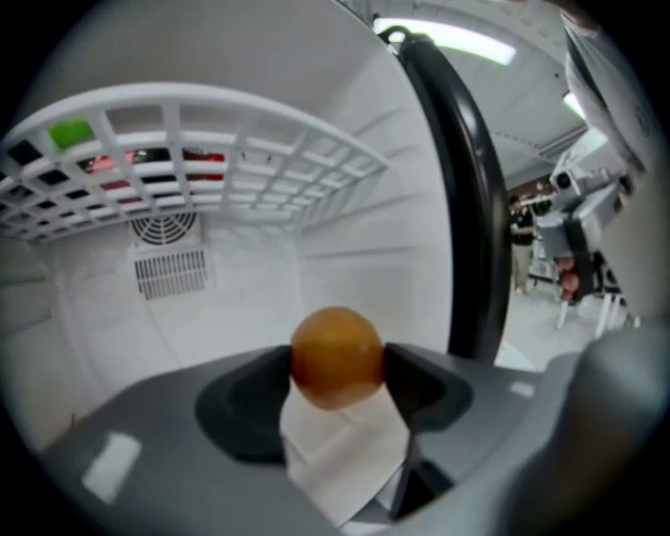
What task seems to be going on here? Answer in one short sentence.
A gripper seems to be moving a round orange item into or out of a white fridge or freezer.
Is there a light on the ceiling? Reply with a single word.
Yes
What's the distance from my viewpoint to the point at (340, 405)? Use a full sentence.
The depth of the point at (340, 405) is 7.5 cm.
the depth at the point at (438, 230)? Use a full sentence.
The camera is separated from the point at (438, 230) by 9.9 cm.
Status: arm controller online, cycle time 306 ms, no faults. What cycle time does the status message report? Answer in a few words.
306 ms
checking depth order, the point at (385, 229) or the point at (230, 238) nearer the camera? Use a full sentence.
From the camera's viewpoint, the closer of the point at (385, 229) and the point at (230, 238) is the point at (385, 229).
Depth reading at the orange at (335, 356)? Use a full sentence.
The camera is separated from the orange at (335, 356) by 7.3 cm.
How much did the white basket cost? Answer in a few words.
Can't tell from the photo.
